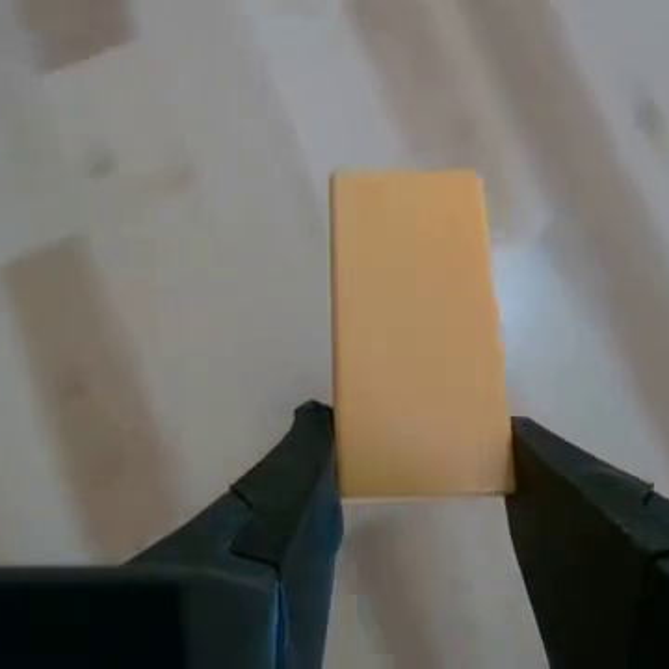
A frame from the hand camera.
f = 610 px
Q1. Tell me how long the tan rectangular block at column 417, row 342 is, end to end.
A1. 58 millimeters

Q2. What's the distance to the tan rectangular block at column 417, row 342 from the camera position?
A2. 104 millimeters

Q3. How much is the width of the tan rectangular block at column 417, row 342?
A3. 28 millimeters

